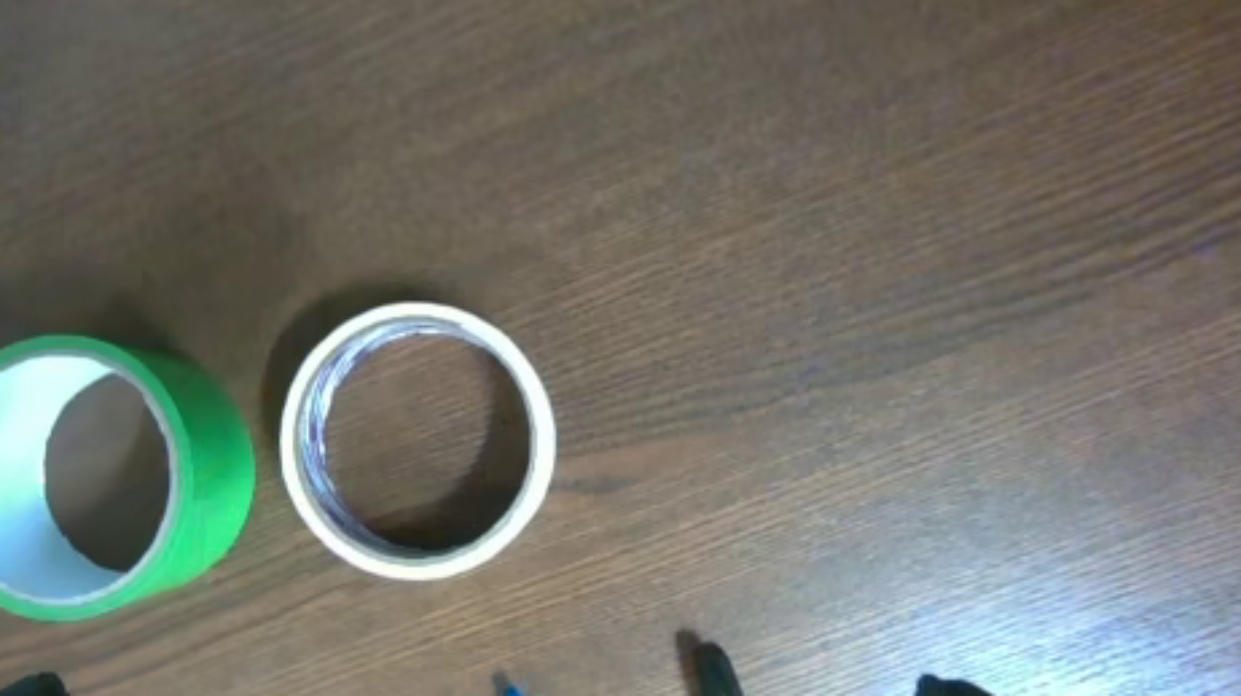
Q: width of the white tape roll at (404, 321)?
A: 3.5 inches
Q: At what distance from the camera does the pen at (718, 686) appear?
A: 11.4 inches
